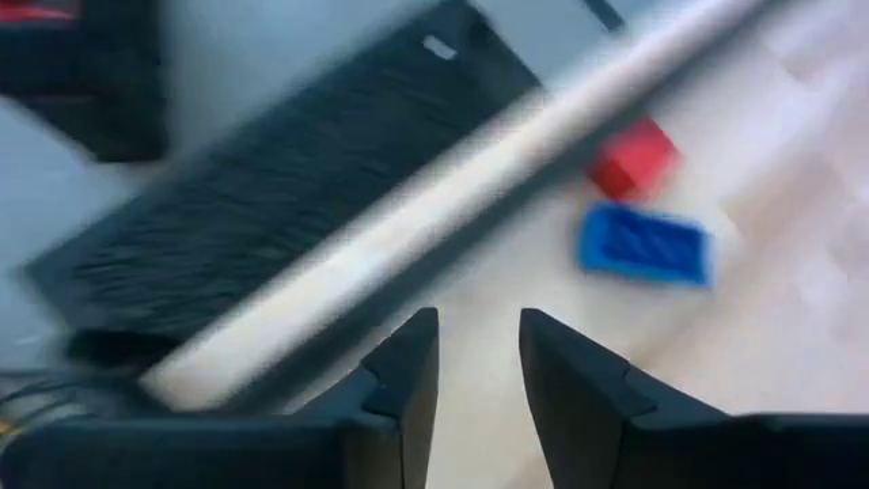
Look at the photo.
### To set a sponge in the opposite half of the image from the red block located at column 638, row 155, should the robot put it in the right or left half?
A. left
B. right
A

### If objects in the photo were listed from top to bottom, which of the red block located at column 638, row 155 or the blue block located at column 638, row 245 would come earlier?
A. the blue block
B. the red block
B

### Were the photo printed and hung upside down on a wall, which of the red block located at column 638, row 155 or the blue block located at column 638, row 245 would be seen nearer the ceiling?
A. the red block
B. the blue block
B

